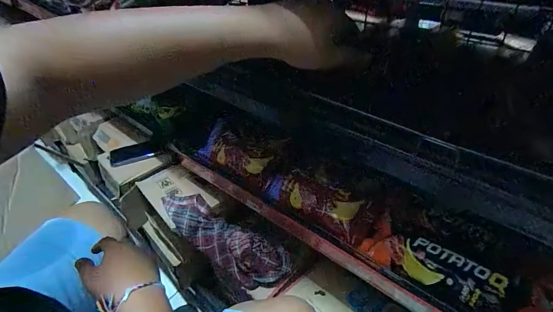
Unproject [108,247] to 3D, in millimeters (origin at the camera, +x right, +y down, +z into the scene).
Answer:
(-271, 148, 490)

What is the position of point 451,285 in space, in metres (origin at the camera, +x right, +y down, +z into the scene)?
(0.244, 0.179, 0.423)

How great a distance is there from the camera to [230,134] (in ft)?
2.301

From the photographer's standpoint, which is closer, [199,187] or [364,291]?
[364,291]

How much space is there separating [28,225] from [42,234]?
0.525 feet

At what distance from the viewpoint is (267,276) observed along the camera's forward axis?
633 millimetres

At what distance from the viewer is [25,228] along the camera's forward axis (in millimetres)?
752

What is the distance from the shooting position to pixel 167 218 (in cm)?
73.2

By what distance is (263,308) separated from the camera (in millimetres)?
470

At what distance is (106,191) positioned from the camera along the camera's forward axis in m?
0.854

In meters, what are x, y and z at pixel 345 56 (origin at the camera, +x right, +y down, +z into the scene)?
(0.091, -0.132, 0.402)

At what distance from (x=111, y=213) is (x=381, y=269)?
2.220ft

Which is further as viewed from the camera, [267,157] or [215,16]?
[267,157]

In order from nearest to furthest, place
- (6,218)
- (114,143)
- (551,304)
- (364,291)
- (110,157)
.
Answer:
(551,304), (364,291), (6,218), (110,157), (114,143)

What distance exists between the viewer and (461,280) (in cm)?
42.0

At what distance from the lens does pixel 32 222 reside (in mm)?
751

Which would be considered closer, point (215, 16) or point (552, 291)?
point (215, 16)

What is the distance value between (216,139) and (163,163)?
253mm

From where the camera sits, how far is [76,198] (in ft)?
2.488

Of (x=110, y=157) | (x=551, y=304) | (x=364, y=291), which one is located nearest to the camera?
(x=551, y=304)

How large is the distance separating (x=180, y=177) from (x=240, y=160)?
274mm

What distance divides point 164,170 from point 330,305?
564mm

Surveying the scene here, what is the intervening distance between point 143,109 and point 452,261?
2.645 feet
